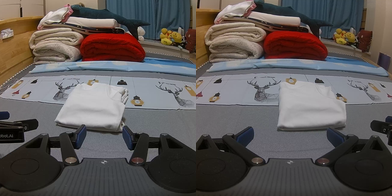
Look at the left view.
How far back from the lens is the plush shark @ (111, 15)?
(A) 42.0 centimetres (B) 87.3 centimetres
Answer: B
How far back from the lens is point (175, 78)?
(A) 30.3 centimetres (B) 14.0 centimetres (C) 65.3 centimetres
Answer: C
How far back from the lens is point (118, 125)?
(A) 21.6 centimetres (B) 47.6 centimetres (C) 32.1 centimetres
Answer: C
How far back from the lens is point (183, 170)?
(A) 0.8 centimetres (B) 1.8 centimetres (C) 3.6 centimetres
Answer: C
How far back from the lens is point (113, 109)?
(A) 35.7 centimetres (B) 17.1 centimetres (C) 74.5 centimetres
Answer: A
How far back from the lens is point (191, 116)?
(A) 22.2 centimetres (B) 56.1 centimetres (C) 35.3 centimetres (D) 14.0 centimetres
Answer: C
I'd like the distance from the camera to point (31, 40).
(A) 47.2 centimetres (B) 94.9 centimetres
Answer: B
How far is point (113, 172) from where the picture was taken?
(A) 4.7 centimetres (B) 10.1 centimetres (C) 2.2 centimetres (D) 1.0 centimetres
Answer: A
